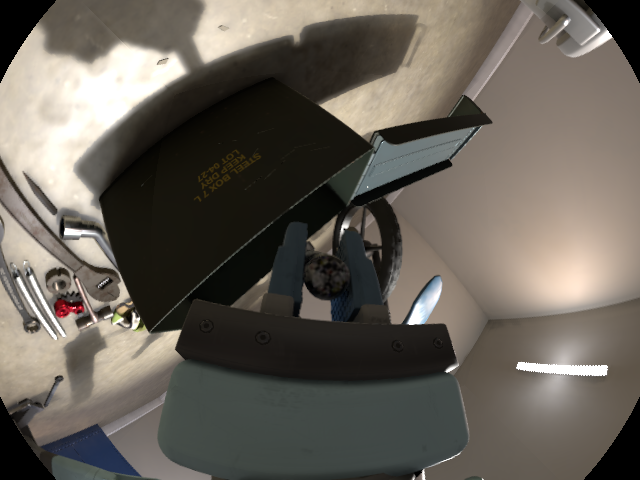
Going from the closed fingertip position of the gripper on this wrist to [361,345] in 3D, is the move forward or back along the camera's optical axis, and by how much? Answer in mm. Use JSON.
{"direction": "back", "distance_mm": 70}

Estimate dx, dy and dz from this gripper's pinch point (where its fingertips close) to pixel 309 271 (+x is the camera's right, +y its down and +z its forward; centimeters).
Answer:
(-0.4, 0.6, -4.3)

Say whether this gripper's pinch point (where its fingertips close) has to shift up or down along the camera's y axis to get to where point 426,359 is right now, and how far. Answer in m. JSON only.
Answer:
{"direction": "down", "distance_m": 0.034}

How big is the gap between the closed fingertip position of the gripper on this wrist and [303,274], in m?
0.037

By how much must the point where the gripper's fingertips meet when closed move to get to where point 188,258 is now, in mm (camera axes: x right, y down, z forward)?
(-104, 8, 17)

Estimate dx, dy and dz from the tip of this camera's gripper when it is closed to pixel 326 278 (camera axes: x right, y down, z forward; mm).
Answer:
(3, 9, -44)

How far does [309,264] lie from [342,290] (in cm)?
1.8

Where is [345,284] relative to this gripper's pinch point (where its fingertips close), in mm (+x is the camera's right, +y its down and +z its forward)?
(11, 12, -42)

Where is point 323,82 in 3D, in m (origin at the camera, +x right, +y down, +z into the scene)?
(0.006, -0.271, 0.301)

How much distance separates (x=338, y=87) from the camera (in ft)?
1.107

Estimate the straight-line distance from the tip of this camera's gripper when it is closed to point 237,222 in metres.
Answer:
0.074

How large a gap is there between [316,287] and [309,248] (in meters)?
0.194

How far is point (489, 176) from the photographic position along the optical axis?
4.742ft

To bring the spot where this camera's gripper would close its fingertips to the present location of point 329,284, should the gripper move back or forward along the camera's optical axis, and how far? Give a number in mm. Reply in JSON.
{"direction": "back", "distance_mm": 44}

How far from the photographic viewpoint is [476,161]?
4.824 feet

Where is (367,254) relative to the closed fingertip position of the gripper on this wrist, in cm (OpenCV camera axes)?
(22.3, 6.1, 86.0)

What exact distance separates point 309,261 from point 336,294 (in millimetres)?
19

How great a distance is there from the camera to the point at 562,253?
106.8 cm

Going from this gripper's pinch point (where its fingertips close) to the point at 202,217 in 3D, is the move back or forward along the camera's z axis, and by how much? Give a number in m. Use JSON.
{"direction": "forward", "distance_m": 0.028}

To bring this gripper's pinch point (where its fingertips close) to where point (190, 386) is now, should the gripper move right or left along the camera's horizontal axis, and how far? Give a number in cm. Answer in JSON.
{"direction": "left", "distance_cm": 3.3}
